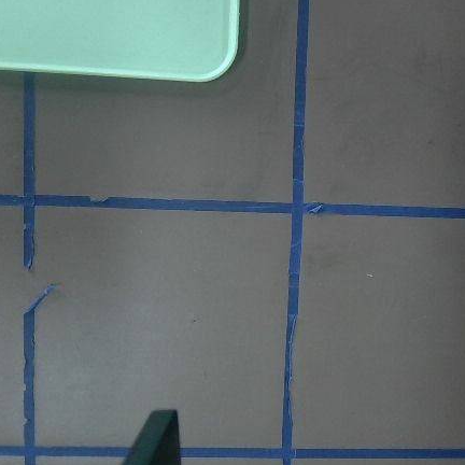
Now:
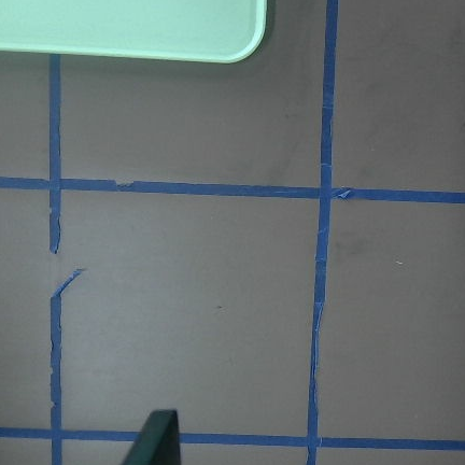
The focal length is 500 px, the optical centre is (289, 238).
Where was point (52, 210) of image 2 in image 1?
[26, 226]
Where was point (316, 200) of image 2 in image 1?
[289, 215]
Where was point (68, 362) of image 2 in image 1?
[42, 378]
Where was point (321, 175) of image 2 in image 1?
[293, 191]
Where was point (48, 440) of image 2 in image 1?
[22, 457]
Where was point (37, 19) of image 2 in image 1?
[11, 38]
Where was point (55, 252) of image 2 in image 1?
[29, 268]
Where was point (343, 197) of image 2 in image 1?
[315, 212]
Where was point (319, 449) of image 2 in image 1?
[293, 460]
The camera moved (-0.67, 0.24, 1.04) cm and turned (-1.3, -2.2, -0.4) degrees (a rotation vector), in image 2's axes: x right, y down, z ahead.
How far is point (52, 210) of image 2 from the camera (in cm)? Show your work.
Same point in image 1: (26, 226)
Lens distortion: small
With the camera's turn undone = (26, 226) rotated by (1.3, 2.2, 0.4) degrees = (50, 213)
Disparity in y = 213 − 210 = 3 px, too small to triangulate
Estimated depth ≈ 45.1 cm
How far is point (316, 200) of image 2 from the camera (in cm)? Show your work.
Same point in image 1: (289, 215)
Lens distortion: small
With the camera's turn undone = (289, 215) rotated by (1.3, 2.2, 0.4) degrees = (308, 204)
Disparity in x = 308 − 316 = -8 px, too small to triangulate
Estimated depth ≈ 45.5 cm
